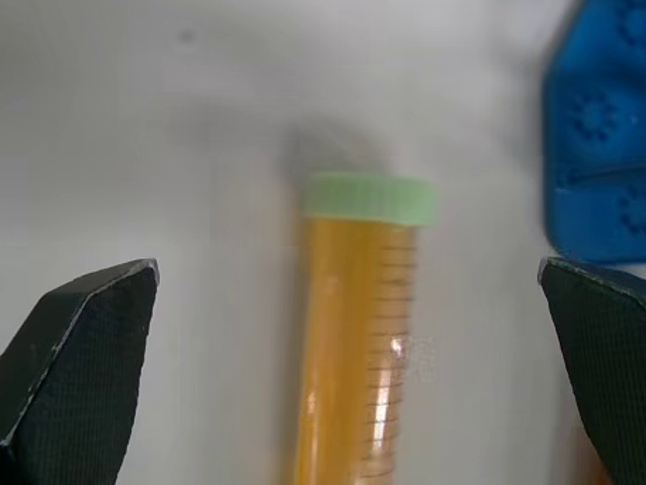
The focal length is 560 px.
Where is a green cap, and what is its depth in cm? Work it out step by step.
Pixel: (395, 201)
Endpoints: (308, 192), (434, 204)
Size in the image = √((434 − 308)² + (204 − 192)²) = 127 px
Actual size ≈ 3.5 cm
Depth = focal length × actual size / size in the image = 560 × 3.5 / 127 = 15.4 cm
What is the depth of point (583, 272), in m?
0.09
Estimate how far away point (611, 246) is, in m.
0.19
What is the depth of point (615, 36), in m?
0.18
